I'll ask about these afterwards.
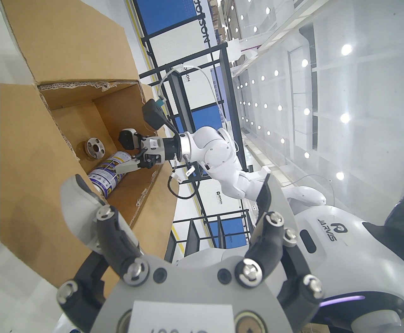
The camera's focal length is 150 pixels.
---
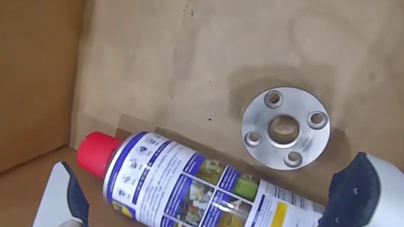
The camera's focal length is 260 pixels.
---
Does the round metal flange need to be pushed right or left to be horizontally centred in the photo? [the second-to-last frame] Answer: right
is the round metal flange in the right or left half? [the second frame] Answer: right
